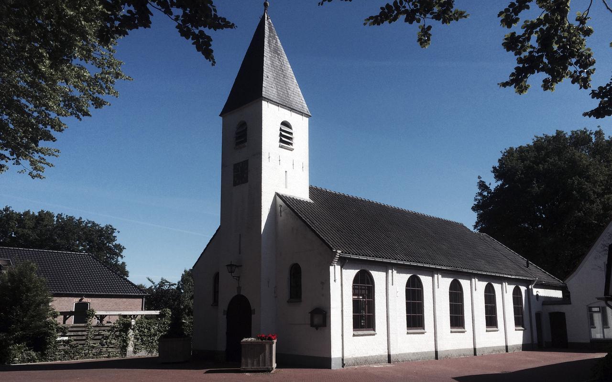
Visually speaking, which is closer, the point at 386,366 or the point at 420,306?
the point at 386,366

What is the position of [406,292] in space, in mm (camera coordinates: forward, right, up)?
(20391, 4199, -4249)

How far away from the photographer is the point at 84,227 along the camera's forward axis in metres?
60.0

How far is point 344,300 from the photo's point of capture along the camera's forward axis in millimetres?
17531

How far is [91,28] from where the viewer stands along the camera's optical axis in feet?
48.3

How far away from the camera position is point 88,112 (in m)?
18.7

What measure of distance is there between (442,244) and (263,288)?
11.1 m

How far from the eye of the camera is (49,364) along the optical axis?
19469mm

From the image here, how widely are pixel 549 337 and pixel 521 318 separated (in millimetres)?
3603

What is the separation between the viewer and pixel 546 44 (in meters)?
8.63

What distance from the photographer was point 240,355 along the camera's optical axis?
19.2 metres

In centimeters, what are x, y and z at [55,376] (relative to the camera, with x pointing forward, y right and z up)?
(1472, -755, -560)

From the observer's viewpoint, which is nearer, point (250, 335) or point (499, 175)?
point (250, 335)

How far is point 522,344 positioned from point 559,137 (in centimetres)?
2236

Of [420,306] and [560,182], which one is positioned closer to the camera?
[420,306]

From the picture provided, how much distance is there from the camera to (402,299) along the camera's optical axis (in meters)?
20.0

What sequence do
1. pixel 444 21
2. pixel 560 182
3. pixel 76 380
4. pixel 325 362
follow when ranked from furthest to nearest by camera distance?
pixel 560 182
pixel 325 362
pixel 76 380
pixel 444 21

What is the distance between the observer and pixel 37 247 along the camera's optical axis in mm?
56031

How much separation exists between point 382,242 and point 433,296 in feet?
11.5

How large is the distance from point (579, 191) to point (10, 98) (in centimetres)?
3798

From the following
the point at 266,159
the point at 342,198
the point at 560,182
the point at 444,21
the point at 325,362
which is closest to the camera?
the point at 444,21

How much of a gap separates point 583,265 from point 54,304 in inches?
1214

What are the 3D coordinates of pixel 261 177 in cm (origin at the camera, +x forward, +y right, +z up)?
(1958, -179, 56)
